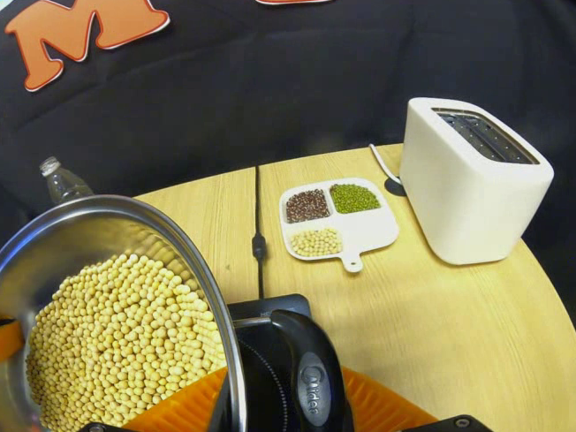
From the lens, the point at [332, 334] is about 27.2 centimeters away.
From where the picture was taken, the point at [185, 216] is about 45.9 centimeters away.
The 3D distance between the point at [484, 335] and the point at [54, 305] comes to 43.1 centimeters.
